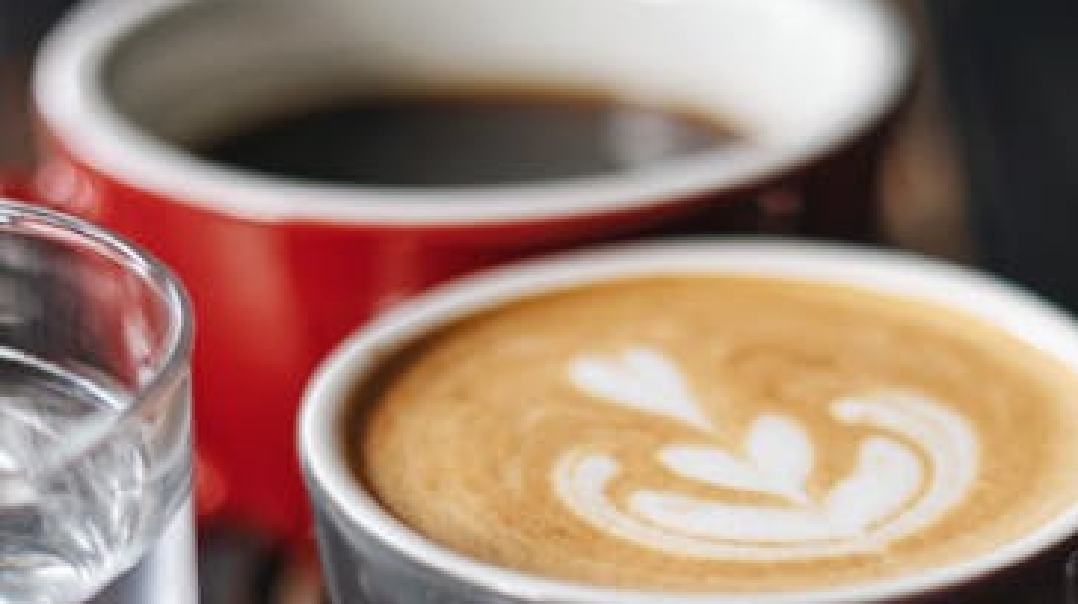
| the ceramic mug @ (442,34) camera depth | 0.623 metres |
